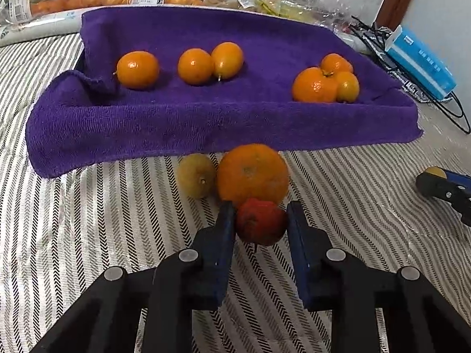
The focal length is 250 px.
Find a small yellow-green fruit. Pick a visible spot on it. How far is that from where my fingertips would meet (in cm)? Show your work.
Where the fingertips would meet: at (260, 209), depth ≈ 13.1 cm
Small yellow-green fruit: at (195, 175), depth ≈ 13.4 cm
Forward = object depth − fingertip depth = 13.4 − 13.1 = 0.3 cm
Right of the fingertips ≈ -3.6 cm
Down from the fingertips ≈ -1.8 cm
Total distance = √(forward² + right² + down²) = √(0.3² + (-3.6)² + (-1.8)²) = 4.0 cm
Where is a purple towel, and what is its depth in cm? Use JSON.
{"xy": [204, 110], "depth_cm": 14.6}
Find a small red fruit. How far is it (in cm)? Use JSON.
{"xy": [260, 221], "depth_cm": 10.6}
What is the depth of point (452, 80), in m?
0.36
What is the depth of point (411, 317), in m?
0.04
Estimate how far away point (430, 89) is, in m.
0.40
